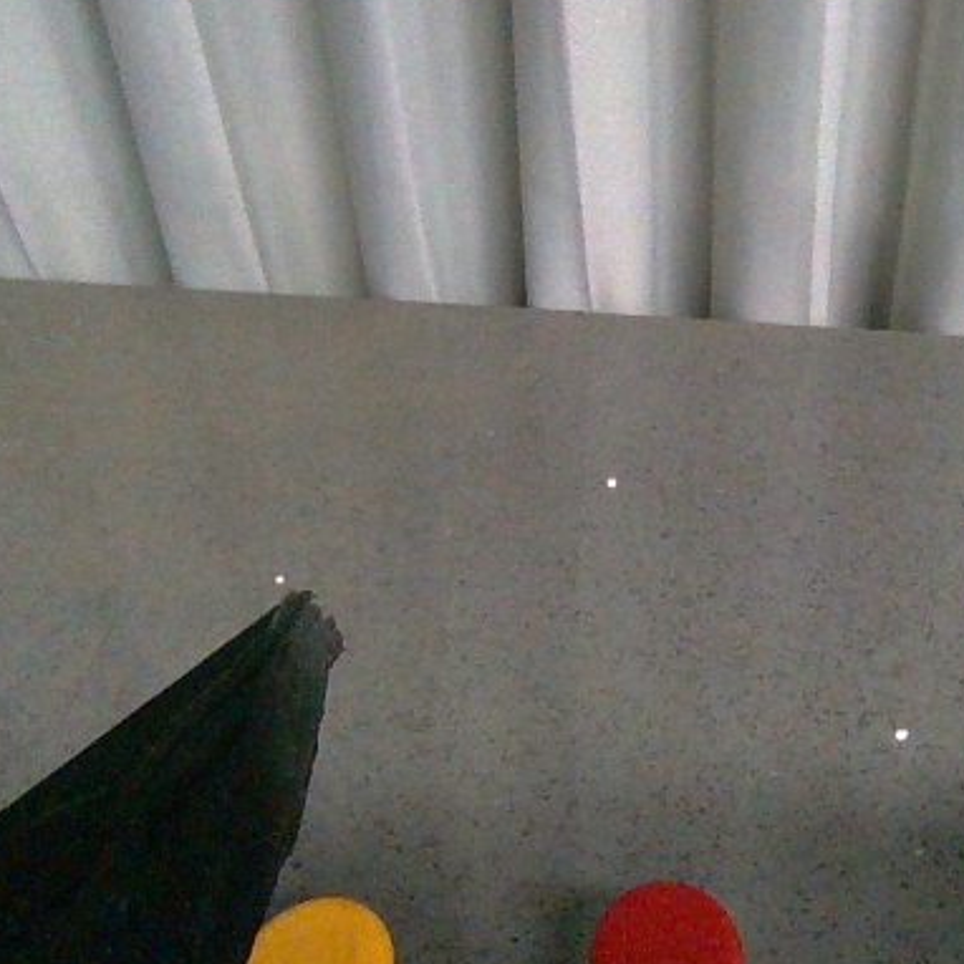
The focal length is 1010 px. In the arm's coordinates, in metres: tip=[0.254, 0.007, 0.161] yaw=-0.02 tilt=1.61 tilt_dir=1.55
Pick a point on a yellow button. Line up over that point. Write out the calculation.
Yellow button: at (316, 955)
Where the gripper would land: below the picture
Error right in the picture ≈ -0.083 m
Error up in the picture ≈ 0.075 m
Picture right, in the arm's axes = (cos(yaw), sin(yaw)) = (cos(-0.02), sin(-0.02)) = (1.000, -0.020)
Picture up, in the arm's axes = (-sin(yaw), cos(yaw)) = (0.020, 1.000)
Move = error right × picture right + error up × picture up = -0.083 × (1.000, -0.020) + 0.075 × (0.020, 1.000) = (-0.082, 0.077) m
Target = tip + move = (0.254, 0.007) + (-0.082, 0.077) = (0.172, 0.084) m
Length of the move = √((-0.082)² + 0.077²) = 0.112 m
Lined up before the move (within 0.02 m)? 0.112 ≥ 0.02, so no
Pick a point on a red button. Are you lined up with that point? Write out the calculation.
Red button: at (664, 950)
Where the gripper would land: below the picture
Error right in the picture ≈ 0.001 m
Error up in the picture ≈ 0.076 m
Picture right, in the arm's axes = (cos(yaw), sin(yaw)) = (cos(-0.02), sin(-0.02)) = (1.000, -0.020)
Picture up, in the arm's axes = (-sin(yaw), cos(yaw)) = (0.020, 1.000)
Move = error right × picture right + error up × picture up = 0.001 × (1.000, -0.020) + 0.076 × (0.020, 1.000) = (0.003, 0.076) m
Target = tip + move = (0.254, 0.007) + (0.003, 0.076) = (0.257, 0.083) m
Length of the move = √(0.003² + 0.076²) = 0.076 m
Lined up (within 0.02 m)? 0.076 ≥ 0.02, so no
